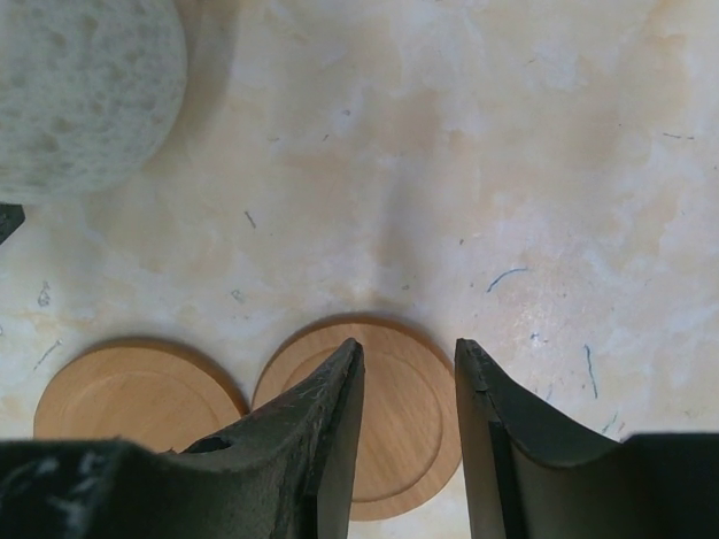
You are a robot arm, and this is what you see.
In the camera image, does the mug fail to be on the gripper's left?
no
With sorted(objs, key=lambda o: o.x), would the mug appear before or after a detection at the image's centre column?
before
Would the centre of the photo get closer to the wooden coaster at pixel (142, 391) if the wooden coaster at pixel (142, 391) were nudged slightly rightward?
yes
